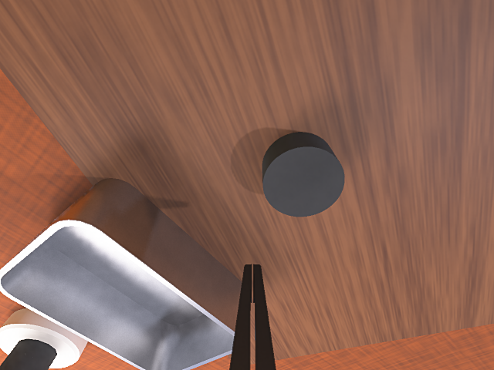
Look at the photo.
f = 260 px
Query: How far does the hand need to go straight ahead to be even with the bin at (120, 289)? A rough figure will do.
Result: 6 cm
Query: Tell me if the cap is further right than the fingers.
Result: yes
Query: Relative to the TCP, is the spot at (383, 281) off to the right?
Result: yes
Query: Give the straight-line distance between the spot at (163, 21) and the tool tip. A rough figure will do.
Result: 15 cm
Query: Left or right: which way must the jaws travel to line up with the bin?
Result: left
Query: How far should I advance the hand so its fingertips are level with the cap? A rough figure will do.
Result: 3 cm
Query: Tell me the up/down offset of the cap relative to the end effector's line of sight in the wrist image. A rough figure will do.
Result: 4 cm up
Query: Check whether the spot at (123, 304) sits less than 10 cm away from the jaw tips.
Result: no
